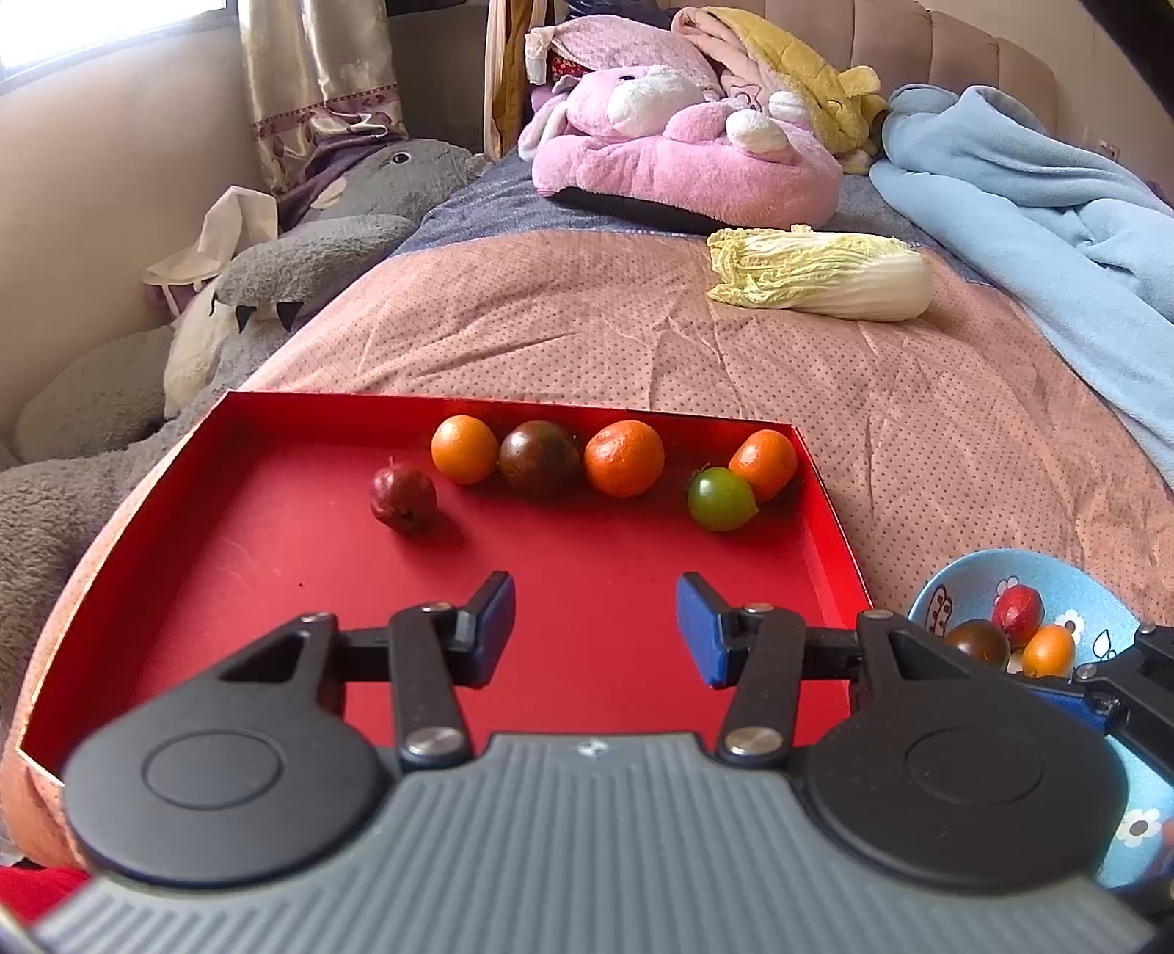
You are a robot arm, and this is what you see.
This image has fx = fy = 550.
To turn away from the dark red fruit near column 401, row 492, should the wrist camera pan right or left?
right
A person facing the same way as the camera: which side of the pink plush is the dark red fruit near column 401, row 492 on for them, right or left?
left
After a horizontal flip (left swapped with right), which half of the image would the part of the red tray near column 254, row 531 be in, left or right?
right
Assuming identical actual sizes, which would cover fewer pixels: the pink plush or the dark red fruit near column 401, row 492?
the pink plush
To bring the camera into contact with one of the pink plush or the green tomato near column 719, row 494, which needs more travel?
the pink plush
